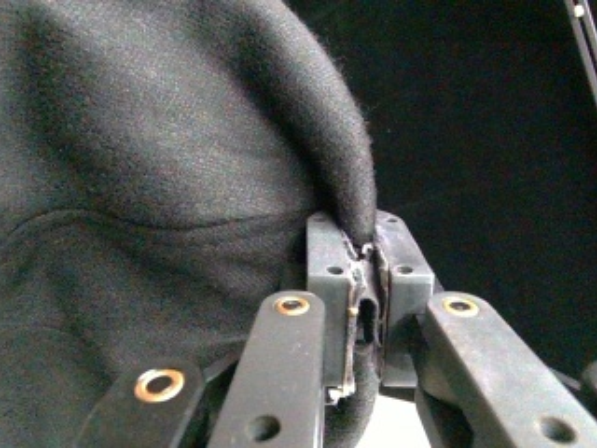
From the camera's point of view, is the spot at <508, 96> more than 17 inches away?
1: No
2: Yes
2
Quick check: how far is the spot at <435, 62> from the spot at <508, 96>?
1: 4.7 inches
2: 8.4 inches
2
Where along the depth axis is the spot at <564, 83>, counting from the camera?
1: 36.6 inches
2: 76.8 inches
1
